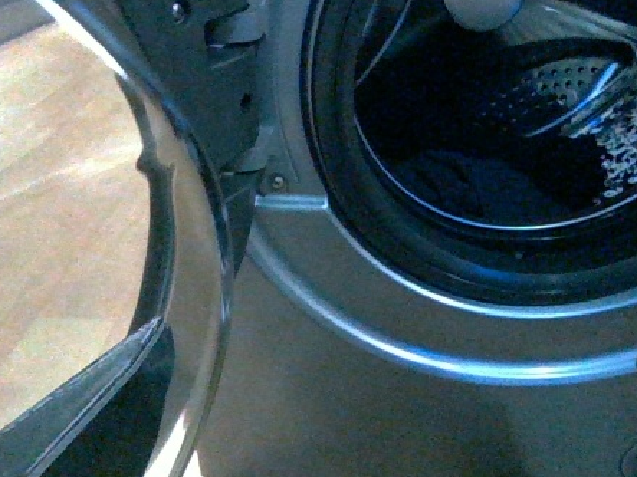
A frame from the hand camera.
depth of the spot at pixel (501,10): 734 mm.
line length the spot at pixel (550,408) to the spot at pixel (501,10): 505 mm.
the spot at pixel (482,408) depth estimate: 515 mm.
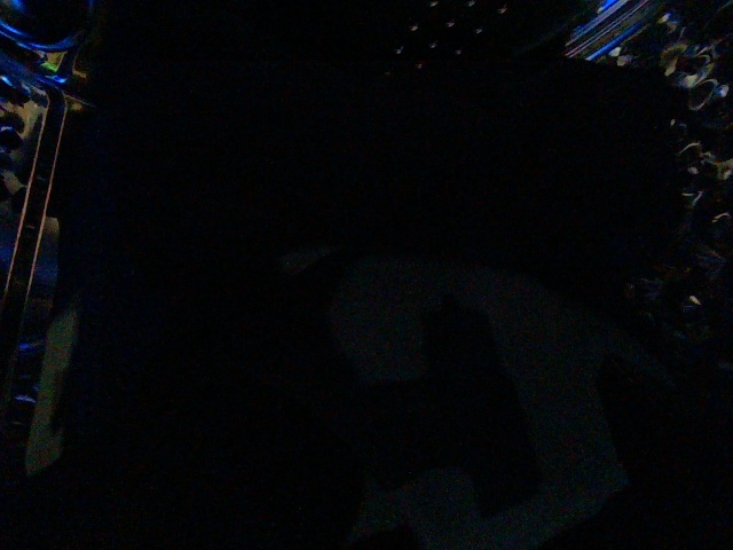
depth of the spot at pixel (698,34): 279 mm.
line length the spot at pixel (621,50) to the spot at pixel (609,380): 312 mm.
the spot at pixel (621,50) depth estimate: 319 mm.
